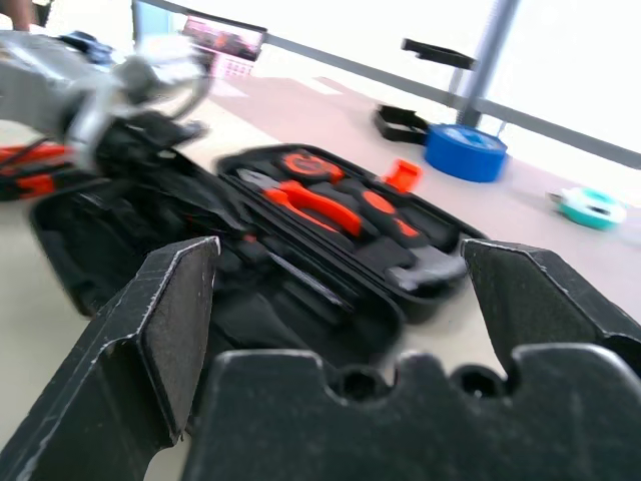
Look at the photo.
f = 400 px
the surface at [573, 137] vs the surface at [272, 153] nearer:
the surface at [272, 153]
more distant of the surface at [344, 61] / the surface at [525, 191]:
the surface at [344, 61]
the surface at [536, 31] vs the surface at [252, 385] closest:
the surface at [252, 385]
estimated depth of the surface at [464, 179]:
545 mm
